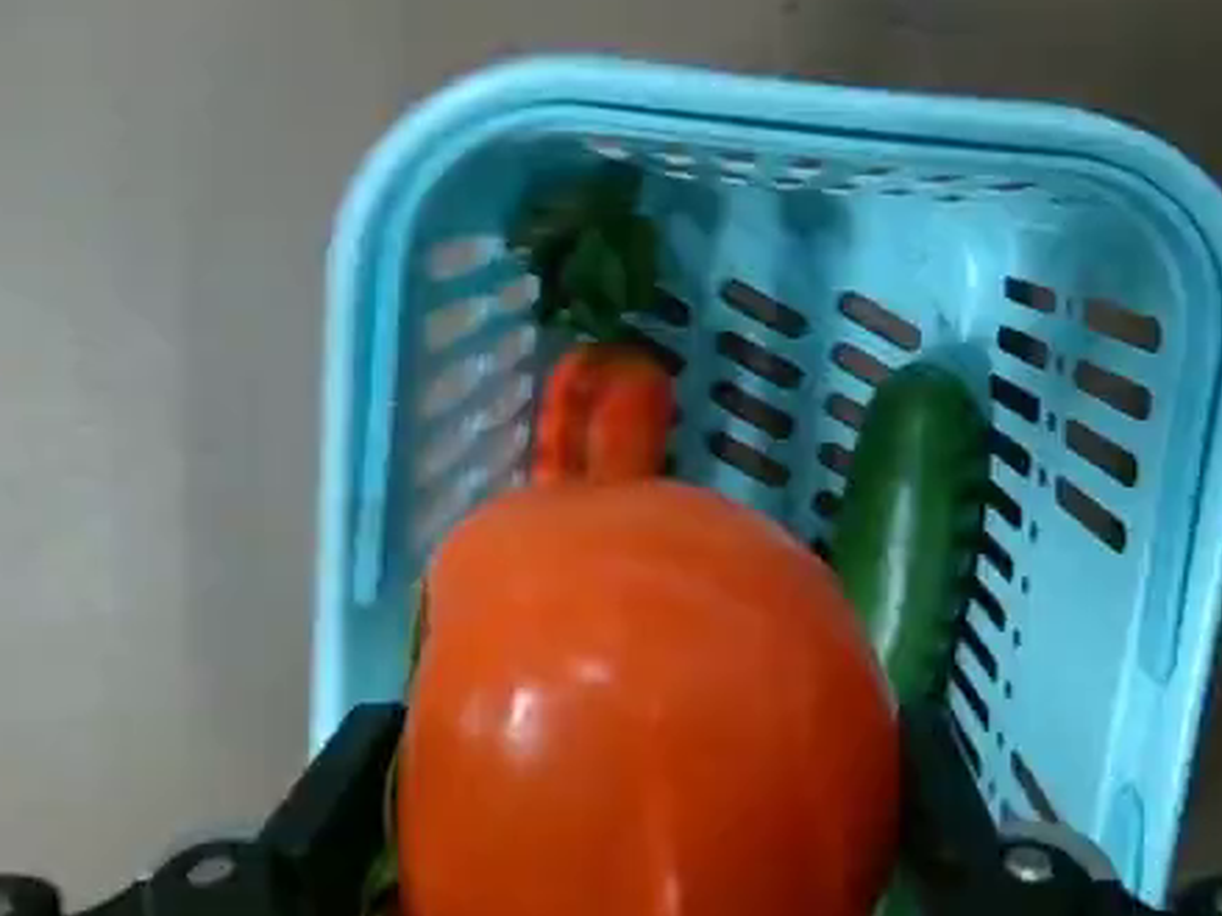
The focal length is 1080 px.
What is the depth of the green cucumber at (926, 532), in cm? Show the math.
Real size ≈ 4.6 cm
Edges: (838, 511), (976, 545)
Size in pixels = √((976 - 838)² + (545 - 511)²) = 142 px
Distance = focal length × real size / size in pixels = 1080 × 4.6 / 142 = 35.0 cm
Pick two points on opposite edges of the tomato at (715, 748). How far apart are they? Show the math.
Real size ≈ 5.9 cm
Edges: (402, 748), (894, 748)
Size in pixels = 894 - 402 = 492 px
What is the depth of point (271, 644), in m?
0.40
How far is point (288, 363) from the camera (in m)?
0.38
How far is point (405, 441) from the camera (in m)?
0.25
